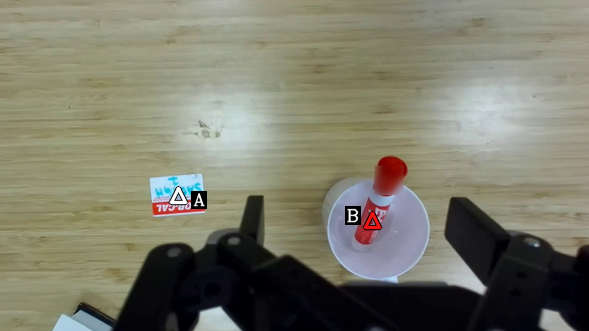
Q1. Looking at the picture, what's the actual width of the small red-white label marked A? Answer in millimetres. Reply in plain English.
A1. 51mm wide.

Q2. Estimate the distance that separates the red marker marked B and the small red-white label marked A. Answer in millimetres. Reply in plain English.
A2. Roughly 187mm in a straight line.

